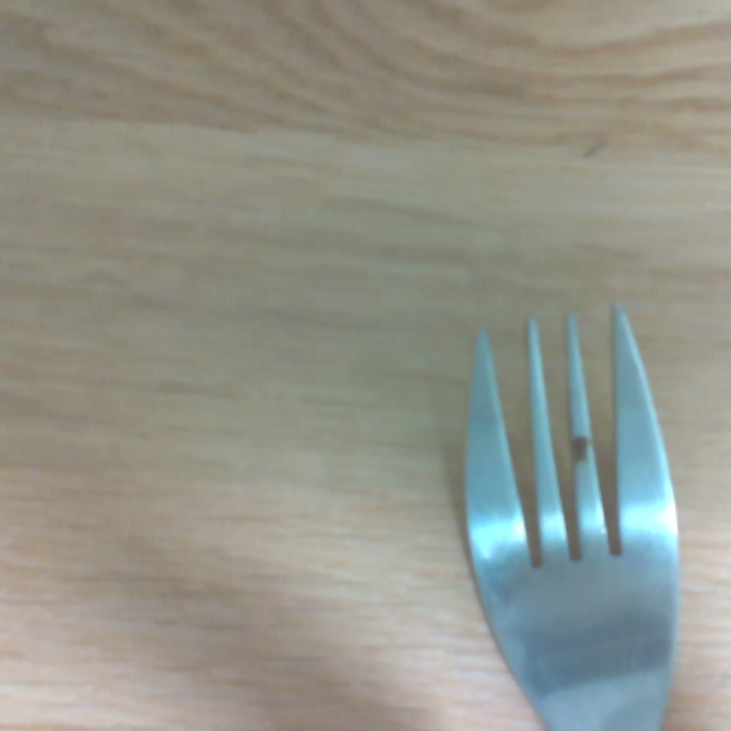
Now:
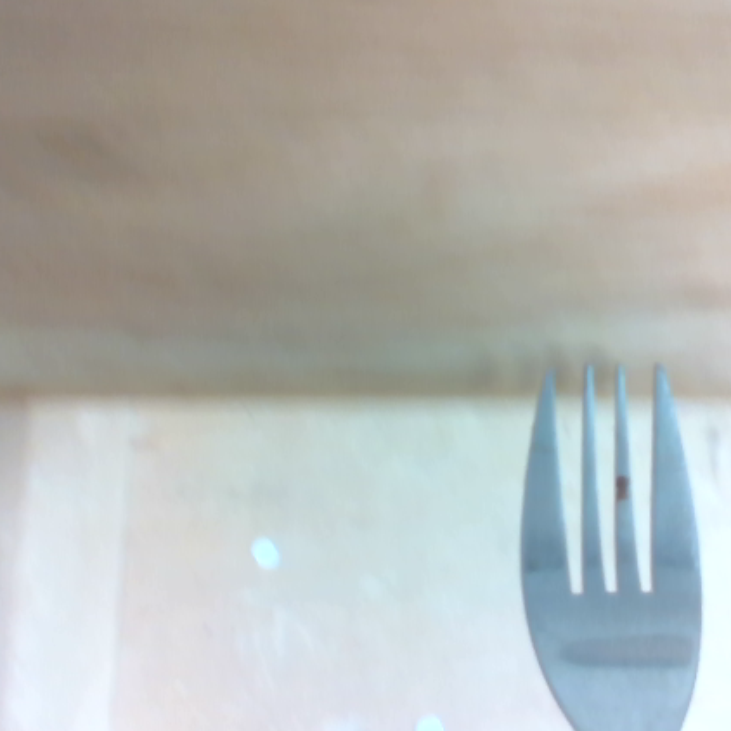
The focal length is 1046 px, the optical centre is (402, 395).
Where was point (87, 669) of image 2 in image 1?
out of view
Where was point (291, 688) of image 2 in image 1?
out of view
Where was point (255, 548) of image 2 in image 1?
out of view
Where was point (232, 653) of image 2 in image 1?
out of view
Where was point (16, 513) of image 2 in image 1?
out of view
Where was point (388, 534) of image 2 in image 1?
out of view
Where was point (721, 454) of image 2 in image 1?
out of view
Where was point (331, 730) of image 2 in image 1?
out of view
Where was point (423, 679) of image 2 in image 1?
out of view
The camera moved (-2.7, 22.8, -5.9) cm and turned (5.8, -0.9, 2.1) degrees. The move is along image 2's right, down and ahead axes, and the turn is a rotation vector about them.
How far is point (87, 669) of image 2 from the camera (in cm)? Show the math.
In image 1: out of view, so can't triangulate
Depth ≈ 33.4 cm
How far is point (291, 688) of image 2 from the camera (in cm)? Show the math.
In image 1: out of view, so can't triangulate
Depth ≈ 35.9 cm
